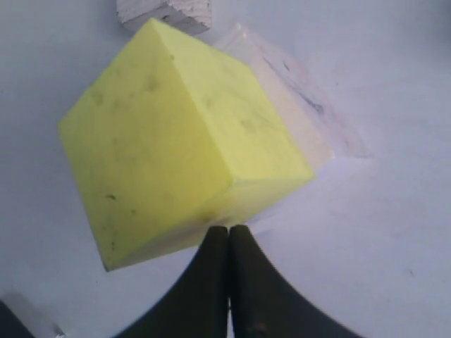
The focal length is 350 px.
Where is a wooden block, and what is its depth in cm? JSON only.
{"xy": [179, 146], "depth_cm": 10.4}
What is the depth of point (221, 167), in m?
0.096
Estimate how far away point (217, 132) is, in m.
0.101
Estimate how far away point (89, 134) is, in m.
0.130
